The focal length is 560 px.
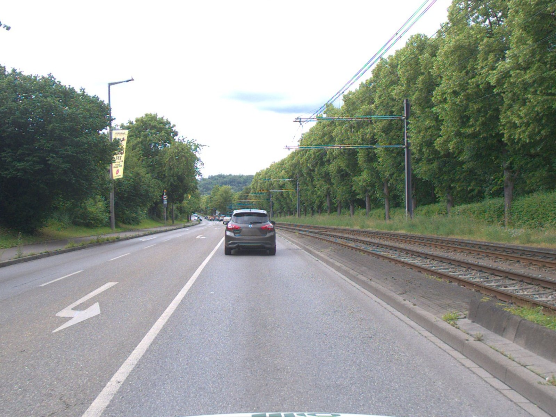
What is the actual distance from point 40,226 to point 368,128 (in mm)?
31233

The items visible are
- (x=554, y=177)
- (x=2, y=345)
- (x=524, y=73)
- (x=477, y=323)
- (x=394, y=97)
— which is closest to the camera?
(x=2, y=345)

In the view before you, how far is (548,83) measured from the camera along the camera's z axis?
21.7 meters

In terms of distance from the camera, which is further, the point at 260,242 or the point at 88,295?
the point at 260,242

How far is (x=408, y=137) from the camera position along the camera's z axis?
136 feet

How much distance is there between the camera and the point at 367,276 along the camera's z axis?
11.7 m

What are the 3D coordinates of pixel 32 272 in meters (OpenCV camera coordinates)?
(-6.33, 1.58, 14.32)

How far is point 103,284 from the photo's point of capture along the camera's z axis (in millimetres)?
11224

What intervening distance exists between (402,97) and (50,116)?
23.2m

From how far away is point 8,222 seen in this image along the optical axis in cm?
2834

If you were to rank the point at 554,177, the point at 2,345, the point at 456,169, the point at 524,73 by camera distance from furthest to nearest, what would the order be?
the point at 456,169 > the point at 554,177 > the point at 524,73 > the point at 2,345

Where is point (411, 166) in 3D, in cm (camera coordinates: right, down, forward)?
(1010, -301, 4247)

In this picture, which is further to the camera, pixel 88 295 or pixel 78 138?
pixel 78 138

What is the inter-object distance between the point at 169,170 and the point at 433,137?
46.4 meters

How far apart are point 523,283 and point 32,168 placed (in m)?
21.5

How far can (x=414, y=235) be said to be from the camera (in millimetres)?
30197

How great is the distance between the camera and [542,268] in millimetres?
14212

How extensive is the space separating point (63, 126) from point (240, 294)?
19869mm

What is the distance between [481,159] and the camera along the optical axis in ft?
103

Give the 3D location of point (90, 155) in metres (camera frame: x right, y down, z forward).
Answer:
(-8.92, -2.41, 26.49)

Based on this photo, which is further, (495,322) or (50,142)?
(50,142)

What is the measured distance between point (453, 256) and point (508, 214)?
13983mm

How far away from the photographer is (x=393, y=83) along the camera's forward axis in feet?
145
